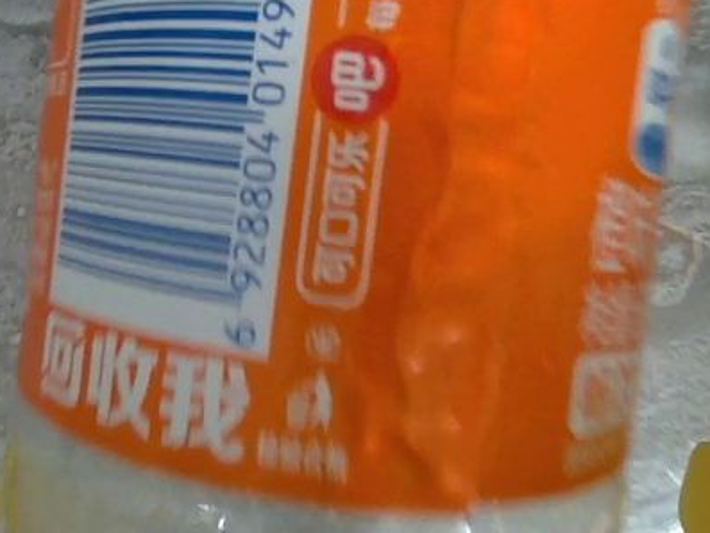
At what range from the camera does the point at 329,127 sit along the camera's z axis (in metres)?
0.051

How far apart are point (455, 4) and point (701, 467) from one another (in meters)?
0.071

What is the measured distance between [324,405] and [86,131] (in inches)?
1.22

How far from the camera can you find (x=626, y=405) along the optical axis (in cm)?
6.7

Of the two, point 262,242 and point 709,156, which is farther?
point 709,156

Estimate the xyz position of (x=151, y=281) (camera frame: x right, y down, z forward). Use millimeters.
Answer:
(-16, 1, 56)

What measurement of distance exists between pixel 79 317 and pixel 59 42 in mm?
26

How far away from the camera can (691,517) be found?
0.313 ft

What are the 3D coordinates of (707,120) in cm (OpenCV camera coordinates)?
(6.6, -2.7, 13.2)

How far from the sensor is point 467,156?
5.3 cm

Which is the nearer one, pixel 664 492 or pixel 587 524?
pixel 587 524

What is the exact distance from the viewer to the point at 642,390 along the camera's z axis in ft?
0.448

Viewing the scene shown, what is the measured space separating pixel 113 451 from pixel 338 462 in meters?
0.019

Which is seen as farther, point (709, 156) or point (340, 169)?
point (709, 156)

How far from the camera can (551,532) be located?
6.3 cm

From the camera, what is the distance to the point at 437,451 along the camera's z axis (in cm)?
5.4

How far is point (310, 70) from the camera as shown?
51 millimetres
